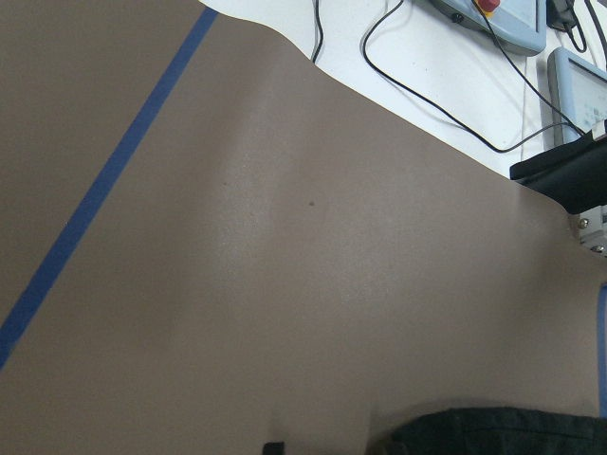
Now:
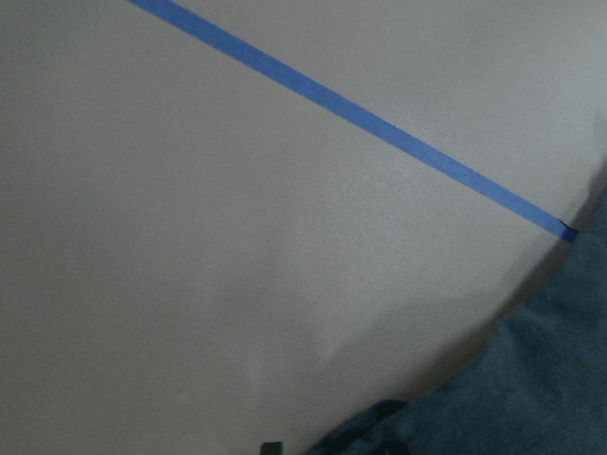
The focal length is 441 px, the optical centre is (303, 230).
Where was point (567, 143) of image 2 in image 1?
out of view
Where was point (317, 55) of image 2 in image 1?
out of view
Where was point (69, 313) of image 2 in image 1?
out of view
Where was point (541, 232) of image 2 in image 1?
out of view
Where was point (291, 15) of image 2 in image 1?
out of view
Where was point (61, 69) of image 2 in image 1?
out of view
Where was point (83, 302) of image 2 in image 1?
out of view
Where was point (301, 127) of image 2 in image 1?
out of view
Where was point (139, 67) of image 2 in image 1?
out of view
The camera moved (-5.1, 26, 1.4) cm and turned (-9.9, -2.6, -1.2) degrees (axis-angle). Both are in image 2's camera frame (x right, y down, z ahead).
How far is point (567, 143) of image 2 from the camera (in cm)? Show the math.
Same point in image 1: out of view, so can't triangulate
Depth by eye ~ 25.3 cm
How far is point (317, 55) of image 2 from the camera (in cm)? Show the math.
Same point in image 1: out of view, so can't triangulate
Depth by eye ~ 20.5 cm
